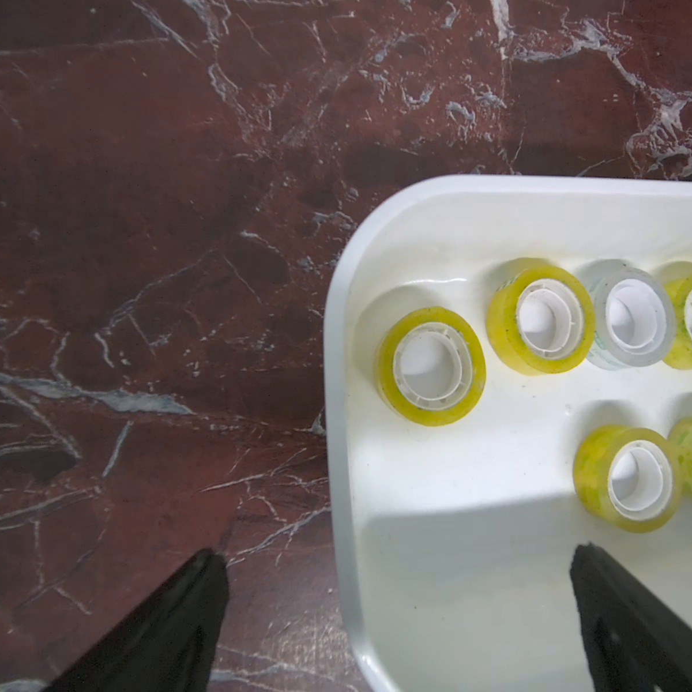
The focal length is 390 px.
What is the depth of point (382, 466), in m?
0.176
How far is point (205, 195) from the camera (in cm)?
17.4
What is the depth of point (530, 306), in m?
0.199
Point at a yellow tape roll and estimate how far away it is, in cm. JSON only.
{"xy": [627, 479], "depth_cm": 20.3}
